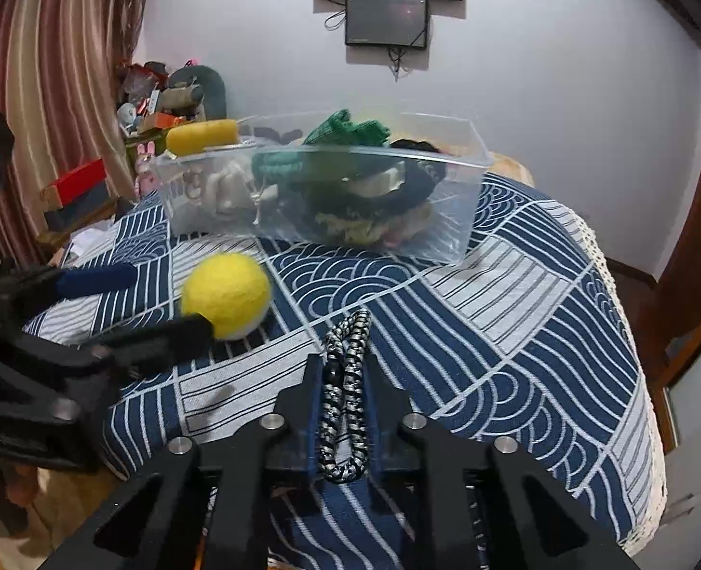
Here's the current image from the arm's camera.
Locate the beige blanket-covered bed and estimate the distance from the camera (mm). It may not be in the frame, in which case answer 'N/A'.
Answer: N/A
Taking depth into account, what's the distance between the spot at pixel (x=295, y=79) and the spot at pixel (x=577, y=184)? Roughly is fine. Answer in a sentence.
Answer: Between the spot at pixel (x=295, y=79) and the spot at pixel (x=577, y=184), the distance is 1644 mm.
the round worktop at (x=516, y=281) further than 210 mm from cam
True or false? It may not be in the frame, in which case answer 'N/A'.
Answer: false
